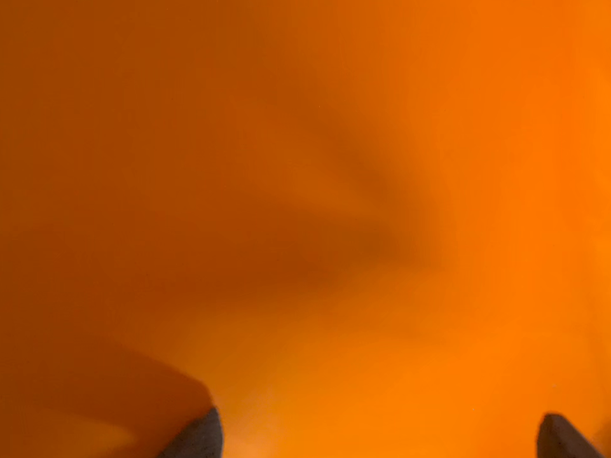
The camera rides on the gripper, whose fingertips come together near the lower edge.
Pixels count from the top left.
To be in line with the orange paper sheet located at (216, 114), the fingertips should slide 3.0 centimeters left.
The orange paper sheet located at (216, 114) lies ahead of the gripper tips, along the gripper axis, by 2.6 centimeters.
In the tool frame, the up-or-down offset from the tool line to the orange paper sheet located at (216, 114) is 6.2 centimeters up.
